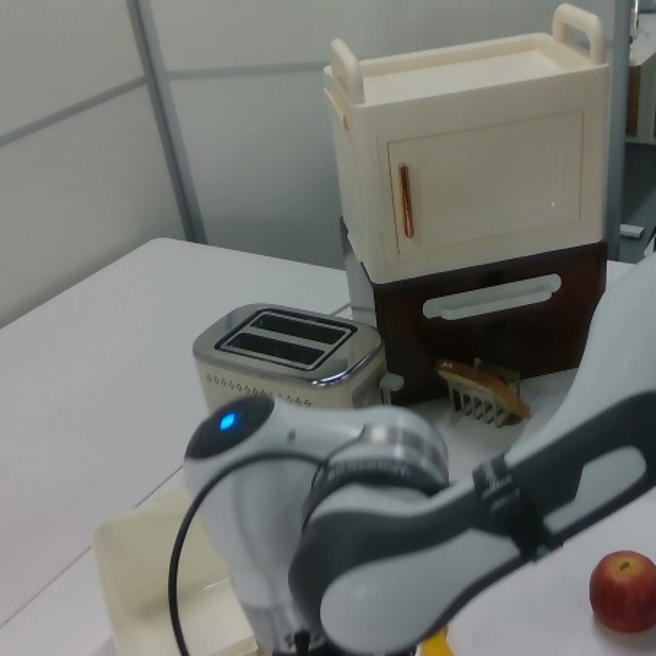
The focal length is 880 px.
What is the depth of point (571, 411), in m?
0.50
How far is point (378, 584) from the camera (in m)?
0.50
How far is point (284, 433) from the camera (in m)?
0.58
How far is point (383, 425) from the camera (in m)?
0.60
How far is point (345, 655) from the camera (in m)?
0.67
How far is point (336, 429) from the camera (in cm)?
59.2
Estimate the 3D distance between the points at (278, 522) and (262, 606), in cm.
7.5
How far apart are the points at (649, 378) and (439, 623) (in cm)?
18.9
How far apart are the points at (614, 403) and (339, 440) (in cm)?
19.0
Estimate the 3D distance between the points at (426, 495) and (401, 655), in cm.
27.7
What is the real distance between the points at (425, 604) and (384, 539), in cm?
4.6
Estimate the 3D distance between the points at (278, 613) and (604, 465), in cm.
26.8
